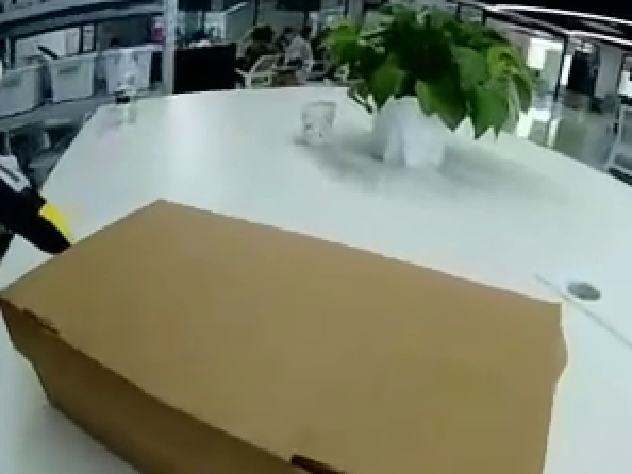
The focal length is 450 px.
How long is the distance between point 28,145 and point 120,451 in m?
3.18

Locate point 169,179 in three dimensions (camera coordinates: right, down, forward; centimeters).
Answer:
(-23.5, -9.4, 68.8)

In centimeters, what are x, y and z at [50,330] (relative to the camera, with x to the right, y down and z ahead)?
(-13.8, 4.1, 19.8)

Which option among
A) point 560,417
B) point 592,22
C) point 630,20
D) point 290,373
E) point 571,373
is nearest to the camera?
point 290,373

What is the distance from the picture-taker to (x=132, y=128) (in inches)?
42.24

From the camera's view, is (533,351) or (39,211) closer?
(533,351)

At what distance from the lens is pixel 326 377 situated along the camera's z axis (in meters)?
0.17

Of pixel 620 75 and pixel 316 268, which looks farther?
pixel 620 75

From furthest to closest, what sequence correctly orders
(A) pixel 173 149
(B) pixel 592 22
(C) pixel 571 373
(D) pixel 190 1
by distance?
(D) pixel 190 1 > (B) pixel 592 22 > (A) pixel 173 149 > (C) pixel 571 373

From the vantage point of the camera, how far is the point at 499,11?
5.28 metres

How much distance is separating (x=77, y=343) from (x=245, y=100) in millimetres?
1395

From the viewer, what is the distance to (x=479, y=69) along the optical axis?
2.064 ft

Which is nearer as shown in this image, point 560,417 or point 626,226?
point 560,417

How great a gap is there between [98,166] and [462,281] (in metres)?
0.73

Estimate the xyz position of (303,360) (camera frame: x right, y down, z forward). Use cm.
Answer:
(-0.6, 5.0, 18.0)

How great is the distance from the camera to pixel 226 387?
165mm

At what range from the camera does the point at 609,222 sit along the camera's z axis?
24.65 inches

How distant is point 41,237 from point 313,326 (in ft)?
0.70

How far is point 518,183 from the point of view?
0.76 m

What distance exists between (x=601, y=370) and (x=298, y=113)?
1.10 meters

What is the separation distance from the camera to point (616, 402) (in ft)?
0.87

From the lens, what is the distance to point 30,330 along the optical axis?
0.21 meters

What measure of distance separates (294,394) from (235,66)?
3001 mm
